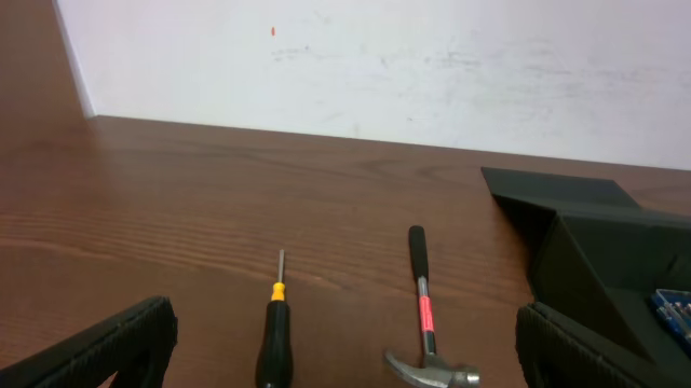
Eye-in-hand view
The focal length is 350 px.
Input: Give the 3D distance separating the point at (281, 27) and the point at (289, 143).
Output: 0.182m
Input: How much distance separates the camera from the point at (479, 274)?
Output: 0.352m
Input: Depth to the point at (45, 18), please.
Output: 0.571m
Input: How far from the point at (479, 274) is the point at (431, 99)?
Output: 0.318m
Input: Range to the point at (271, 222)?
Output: 0.411m
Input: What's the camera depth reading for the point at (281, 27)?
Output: 0.544m
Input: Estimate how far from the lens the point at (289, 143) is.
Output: 0.594m
